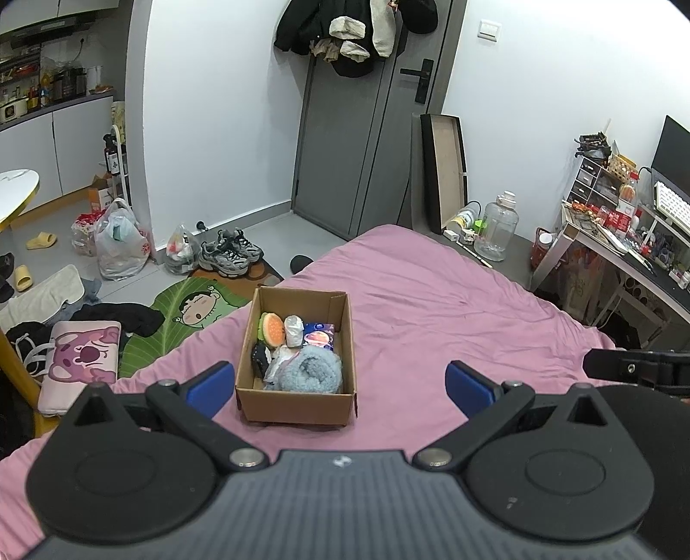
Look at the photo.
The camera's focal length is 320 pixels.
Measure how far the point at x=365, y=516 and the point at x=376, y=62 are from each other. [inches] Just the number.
64.6
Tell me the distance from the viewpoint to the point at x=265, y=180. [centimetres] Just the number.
170.0
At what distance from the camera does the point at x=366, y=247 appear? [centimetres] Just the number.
84.4
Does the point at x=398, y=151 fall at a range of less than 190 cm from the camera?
yes
